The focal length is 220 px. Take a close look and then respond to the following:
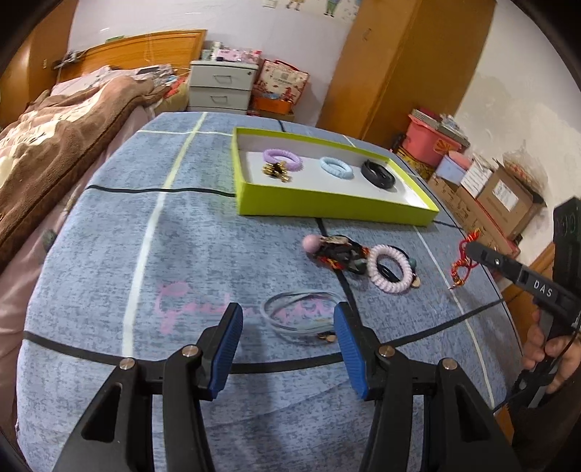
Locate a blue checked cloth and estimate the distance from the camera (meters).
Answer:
(145,225), 0.158 meters

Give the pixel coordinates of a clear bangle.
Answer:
[298,316]

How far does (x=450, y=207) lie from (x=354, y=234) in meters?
0.701

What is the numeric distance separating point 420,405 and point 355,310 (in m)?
0.096

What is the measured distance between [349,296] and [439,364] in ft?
0.344

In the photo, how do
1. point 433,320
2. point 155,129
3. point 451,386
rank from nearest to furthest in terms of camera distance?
point 451,386, point 433,320, point 155,129

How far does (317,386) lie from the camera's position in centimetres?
11.4

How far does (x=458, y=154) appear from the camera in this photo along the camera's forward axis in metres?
0.826

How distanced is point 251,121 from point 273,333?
1.287 feet

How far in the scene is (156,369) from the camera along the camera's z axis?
0.215 feet

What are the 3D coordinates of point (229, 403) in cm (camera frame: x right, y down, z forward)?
(-3.1, 8.3, 9.7)

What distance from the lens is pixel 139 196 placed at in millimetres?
177

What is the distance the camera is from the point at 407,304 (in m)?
0.180

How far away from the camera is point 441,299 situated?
19.6 centimetres

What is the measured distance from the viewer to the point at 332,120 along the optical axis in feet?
4.589

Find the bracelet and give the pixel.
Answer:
[459,267]

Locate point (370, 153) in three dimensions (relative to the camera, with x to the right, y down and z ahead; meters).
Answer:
(0.144, -0.167, 0.343)

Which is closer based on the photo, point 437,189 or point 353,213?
point 353,213

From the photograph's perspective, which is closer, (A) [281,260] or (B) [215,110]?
(A) [281,260]

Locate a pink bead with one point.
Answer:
[312, 244]

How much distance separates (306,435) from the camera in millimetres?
93
